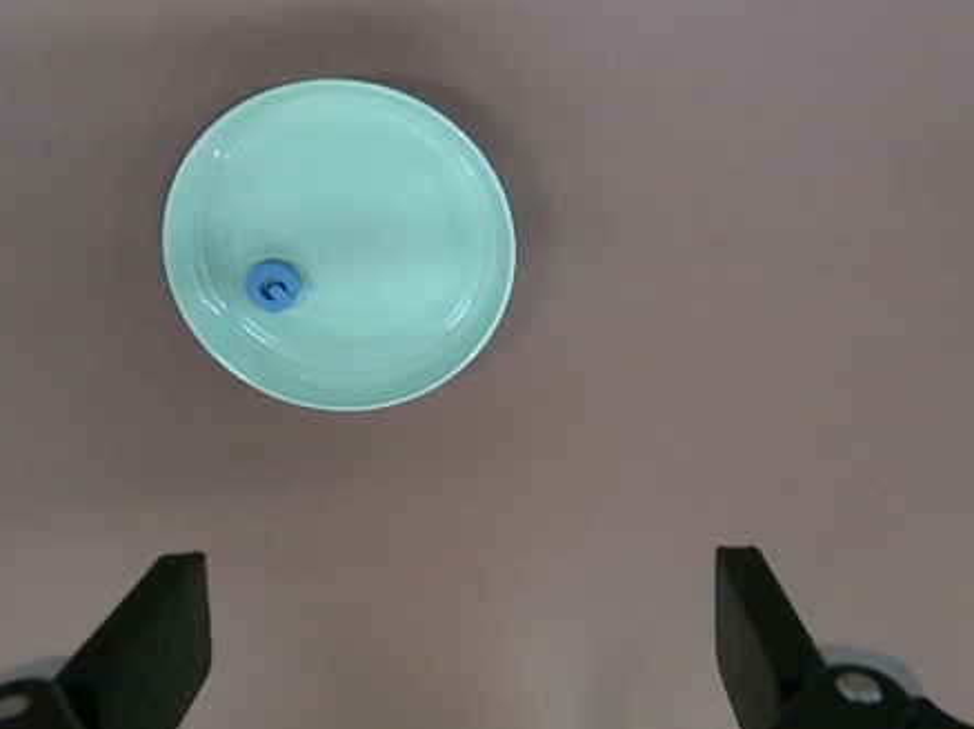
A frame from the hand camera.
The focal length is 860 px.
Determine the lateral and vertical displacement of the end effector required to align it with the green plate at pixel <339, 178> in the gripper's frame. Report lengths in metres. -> You'd move 0.089 metres to the left and 0.062 metres up.
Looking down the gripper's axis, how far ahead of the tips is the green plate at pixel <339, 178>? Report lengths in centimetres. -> About 34.1 centimetres.
